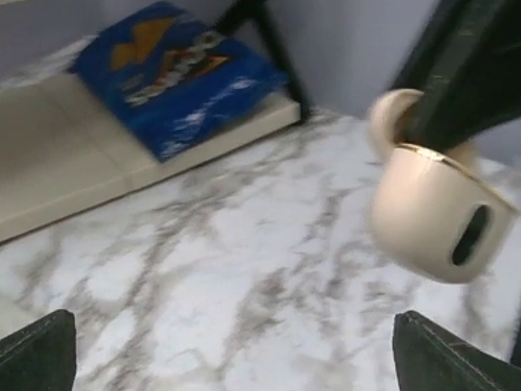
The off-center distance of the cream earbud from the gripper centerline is six centimetres to the right.
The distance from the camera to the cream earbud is fifteen centimetres.
